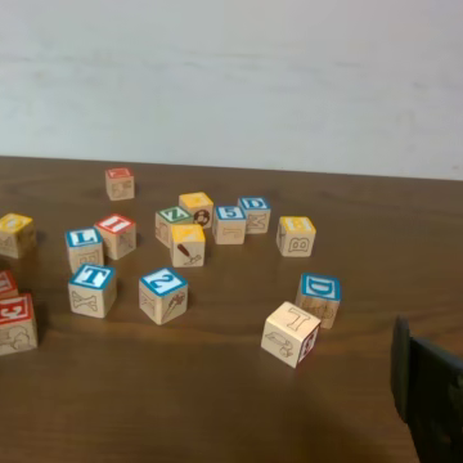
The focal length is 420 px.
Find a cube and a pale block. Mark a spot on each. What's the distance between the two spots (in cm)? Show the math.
Cube: pixel (93, 284), depth ≈ 33.2 cm
Pale block: pixel (295, 230), depth ≈ 41.6 cm
Gap across the image ≈ 18.9 cm
Depth gap = 41.6 − 33.2 = 8.4 cm
Straight-line distance = √(gap across the image² + depth gap²) = √(18.9² + 8.4²) = 20.7 cm
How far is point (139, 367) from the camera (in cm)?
30.3
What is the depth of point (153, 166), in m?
0.616
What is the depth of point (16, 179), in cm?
56.0
